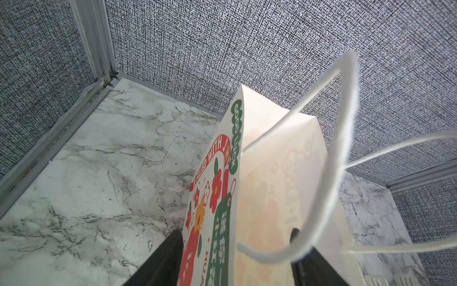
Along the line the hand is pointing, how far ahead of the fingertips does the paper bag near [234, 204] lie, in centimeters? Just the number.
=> 1.7
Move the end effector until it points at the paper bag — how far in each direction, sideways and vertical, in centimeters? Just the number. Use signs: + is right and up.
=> (+0.0, +0.7)
